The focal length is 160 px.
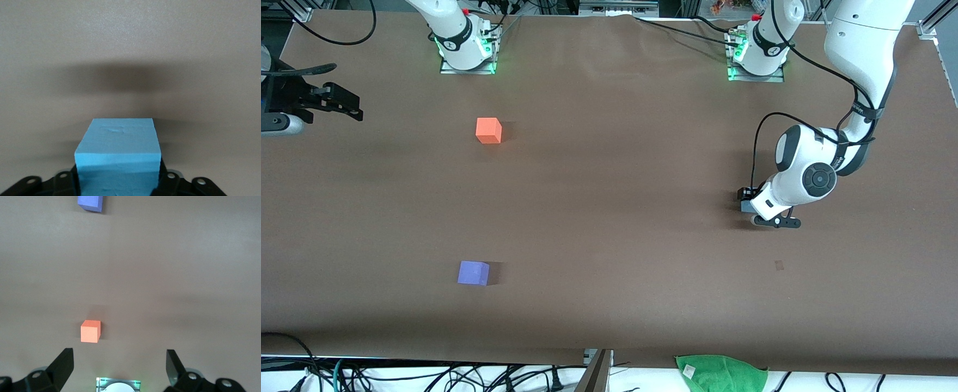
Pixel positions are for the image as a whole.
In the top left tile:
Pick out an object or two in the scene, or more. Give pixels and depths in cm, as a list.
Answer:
- blue block (117, 157): 11.5 cm

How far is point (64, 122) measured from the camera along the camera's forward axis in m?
0.166

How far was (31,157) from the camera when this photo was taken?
180mm

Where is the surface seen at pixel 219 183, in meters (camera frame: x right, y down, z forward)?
(0.110, 0.105, 0.197)

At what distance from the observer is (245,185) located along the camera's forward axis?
7.82 inches

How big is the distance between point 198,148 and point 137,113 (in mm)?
82

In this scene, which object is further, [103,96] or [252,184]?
[252,184]

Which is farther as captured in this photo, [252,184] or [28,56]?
[252,184]

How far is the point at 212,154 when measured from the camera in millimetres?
182

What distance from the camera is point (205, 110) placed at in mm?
163

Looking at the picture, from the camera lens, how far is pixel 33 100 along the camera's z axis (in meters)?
0.157

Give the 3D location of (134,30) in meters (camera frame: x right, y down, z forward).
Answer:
(0.002, -0.061, 0.138)

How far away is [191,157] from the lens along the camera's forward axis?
183 millimetres

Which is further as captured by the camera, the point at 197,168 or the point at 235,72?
the point at 197,168

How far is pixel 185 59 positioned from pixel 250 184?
183mm

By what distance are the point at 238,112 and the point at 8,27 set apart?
0.776 feet

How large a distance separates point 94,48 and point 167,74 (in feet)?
0.236

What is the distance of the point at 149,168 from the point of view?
0.117 m
